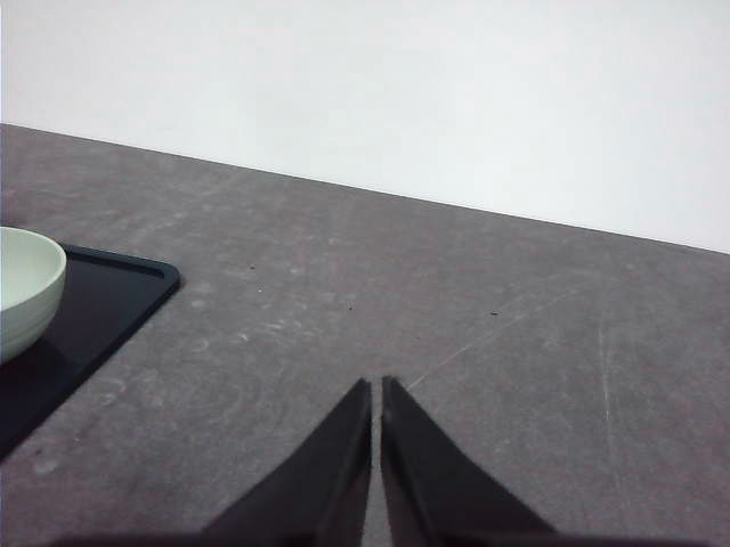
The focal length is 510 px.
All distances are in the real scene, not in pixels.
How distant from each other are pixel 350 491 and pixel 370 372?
28.6 cm

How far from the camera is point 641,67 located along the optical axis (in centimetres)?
63.3

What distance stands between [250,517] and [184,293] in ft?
1.252

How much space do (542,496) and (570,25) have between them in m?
0.556

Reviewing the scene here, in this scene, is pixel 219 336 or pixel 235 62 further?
pixel 235 62

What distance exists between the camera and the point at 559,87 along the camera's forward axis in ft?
2.146

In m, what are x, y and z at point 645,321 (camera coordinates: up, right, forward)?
(-0.048, 0.259, 0.498)

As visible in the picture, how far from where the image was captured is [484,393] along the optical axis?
36.6 centimetres

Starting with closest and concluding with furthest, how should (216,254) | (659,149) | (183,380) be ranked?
(183,380)
(216,254)
(659,149)

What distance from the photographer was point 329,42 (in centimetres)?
66.8

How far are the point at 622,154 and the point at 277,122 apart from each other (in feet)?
1.521

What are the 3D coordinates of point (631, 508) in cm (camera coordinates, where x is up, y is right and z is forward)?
(-13.4, 14.5, 29.3)

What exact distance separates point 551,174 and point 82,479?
633 mm

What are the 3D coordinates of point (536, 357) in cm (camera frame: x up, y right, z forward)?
(-6.9, 13.1, 41.8)

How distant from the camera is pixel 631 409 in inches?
14.73

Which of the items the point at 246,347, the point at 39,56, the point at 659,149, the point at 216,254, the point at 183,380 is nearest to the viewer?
the point at 183,380

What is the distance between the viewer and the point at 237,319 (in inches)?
15.89

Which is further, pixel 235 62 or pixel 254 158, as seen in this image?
pixel 254 158

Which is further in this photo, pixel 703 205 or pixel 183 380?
pixel 703 205

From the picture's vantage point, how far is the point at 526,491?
293mm

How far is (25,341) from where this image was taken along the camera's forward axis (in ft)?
0.973

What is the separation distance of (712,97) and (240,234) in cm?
59.1

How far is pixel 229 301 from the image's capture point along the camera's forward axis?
0.424 metres
